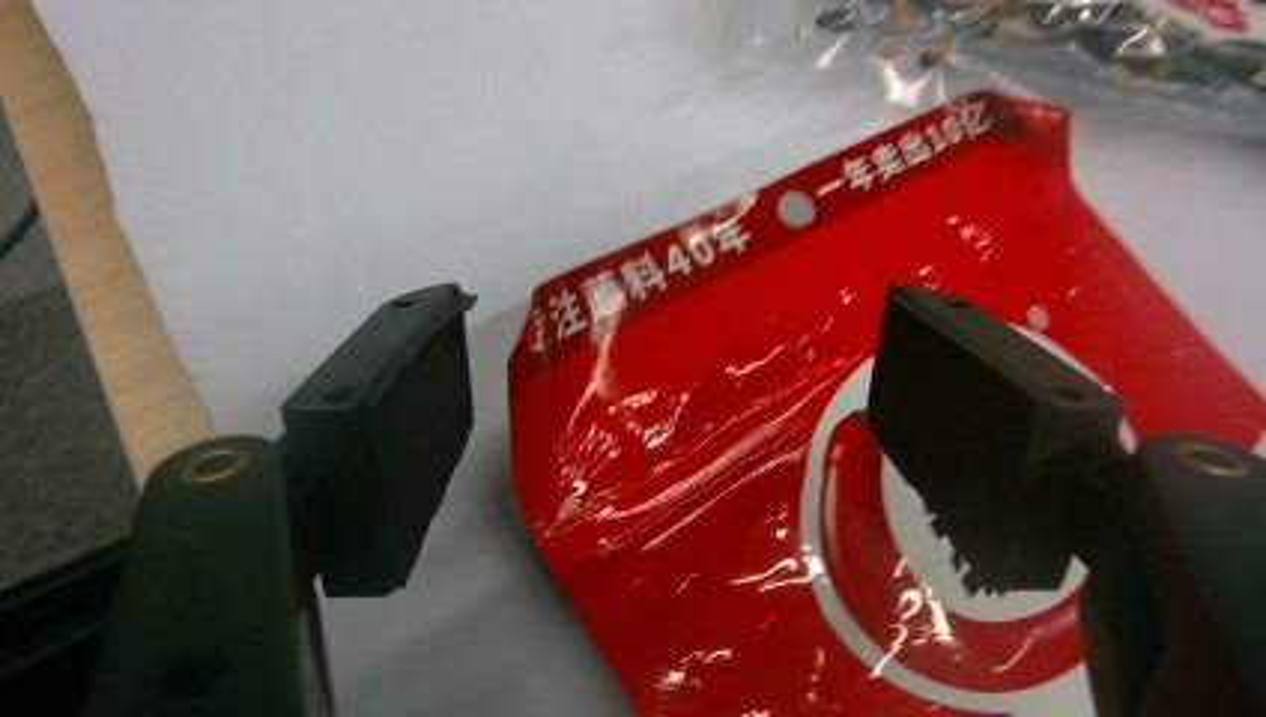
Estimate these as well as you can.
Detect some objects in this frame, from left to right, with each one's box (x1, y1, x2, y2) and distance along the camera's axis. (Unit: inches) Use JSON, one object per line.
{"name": "red plastic packet", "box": [511, 93, 1266, 714], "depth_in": 4.4}
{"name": "clear plastic bag", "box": [729, 0, 1266, 137], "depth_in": 6.6}

